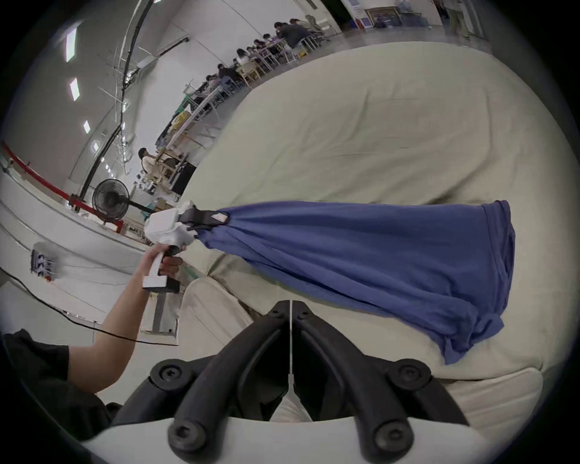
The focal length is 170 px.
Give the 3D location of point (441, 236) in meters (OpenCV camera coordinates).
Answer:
(0.224, 0.006, 0.190)

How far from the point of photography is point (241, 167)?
1.968ft

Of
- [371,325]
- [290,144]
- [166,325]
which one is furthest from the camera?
[166,325]

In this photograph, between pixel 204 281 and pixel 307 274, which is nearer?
pixel 307 274

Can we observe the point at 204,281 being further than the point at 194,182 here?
No

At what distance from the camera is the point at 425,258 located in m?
0.200

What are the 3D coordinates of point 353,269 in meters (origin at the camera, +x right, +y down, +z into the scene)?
(0.096, 0.057, 0.247)

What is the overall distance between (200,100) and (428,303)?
29.093ft

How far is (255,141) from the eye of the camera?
62.8 centimetres

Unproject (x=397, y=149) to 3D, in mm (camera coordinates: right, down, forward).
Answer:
(224, -173, 284)

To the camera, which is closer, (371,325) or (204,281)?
(371,325)

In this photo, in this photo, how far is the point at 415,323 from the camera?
17.8 centimetres

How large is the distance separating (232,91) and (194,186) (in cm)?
634.4

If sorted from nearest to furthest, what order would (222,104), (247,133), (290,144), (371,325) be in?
(371,325) → (290,144) → (247,133) → (222,104)

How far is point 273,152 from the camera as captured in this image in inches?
20.41

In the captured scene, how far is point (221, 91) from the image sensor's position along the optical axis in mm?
4550

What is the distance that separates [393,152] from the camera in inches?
11.37

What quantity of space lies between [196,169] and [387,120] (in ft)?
3.615

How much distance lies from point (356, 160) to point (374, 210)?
0.514 ft

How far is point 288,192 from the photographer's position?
0.410 m

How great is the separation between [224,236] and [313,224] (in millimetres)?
187

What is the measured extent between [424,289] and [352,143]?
13.41 inches

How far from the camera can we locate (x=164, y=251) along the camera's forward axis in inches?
12.39
